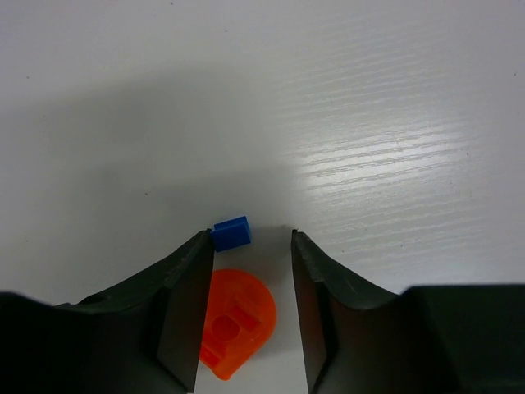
How far should the jaws open to grab the small blue lego?
1.7 centimeters

How far off is the small blue lego from whoever took this picture?
Options: 3.2 centimeters | 30.2 centimeters | 14.2 centimeters | 6.7 centimeters
14.2 centimeters

